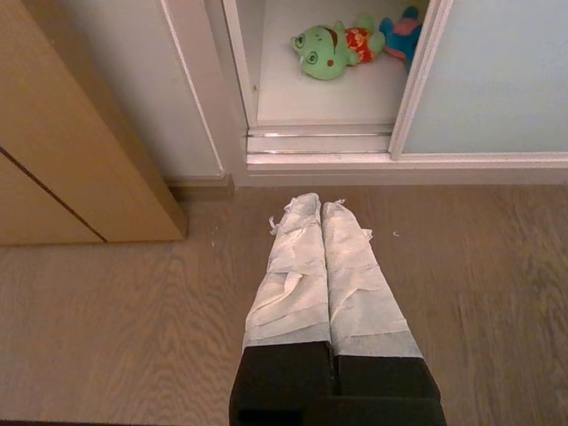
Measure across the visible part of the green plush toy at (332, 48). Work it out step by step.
Physical size: about 16.7 cm
Edges: (301, 62), (374, 31)
Apparent size = sqrt((374 - 301)^2 + (62 - 31)^2) = 79 px
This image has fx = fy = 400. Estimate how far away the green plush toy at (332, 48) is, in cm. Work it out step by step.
Depth = focal length * physical size / apparent size = 400 * 16.7 / 79 = 84.6 cm
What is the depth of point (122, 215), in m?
0.681
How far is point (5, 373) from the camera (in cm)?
71.9
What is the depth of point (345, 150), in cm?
79.0
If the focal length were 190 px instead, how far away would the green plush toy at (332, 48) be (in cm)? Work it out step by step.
Depth = focal length * physical size / apparent size = 190 * 16.7 / 79 = 40.2 cm
